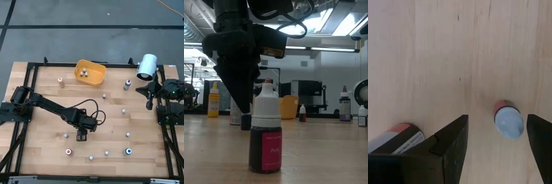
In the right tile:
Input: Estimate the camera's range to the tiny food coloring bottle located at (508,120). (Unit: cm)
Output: I'd say 8.8 cm.
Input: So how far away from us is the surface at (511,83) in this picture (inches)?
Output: 4.7 in from the camera.
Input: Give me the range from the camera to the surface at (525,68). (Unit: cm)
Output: Approximately 11.6 cm.
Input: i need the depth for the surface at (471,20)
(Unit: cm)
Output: The surface at (471,20) sits about 11.5 cm away.
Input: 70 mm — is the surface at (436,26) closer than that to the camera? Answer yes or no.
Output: No.
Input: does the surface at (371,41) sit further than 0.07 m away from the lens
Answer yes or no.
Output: Yes.
